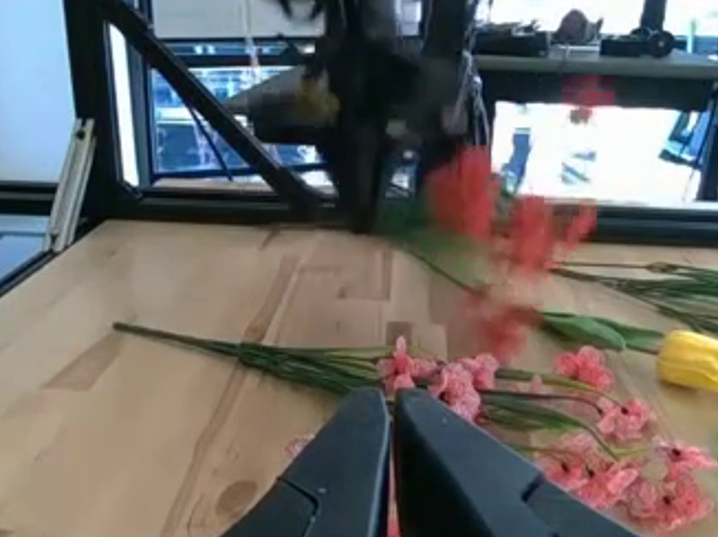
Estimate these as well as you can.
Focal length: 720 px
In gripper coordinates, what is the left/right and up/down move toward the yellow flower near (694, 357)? 22.2 centimetres right / 14.0 centimetres down
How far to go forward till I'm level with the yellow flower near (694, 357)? Approximately 31.8 centimetres
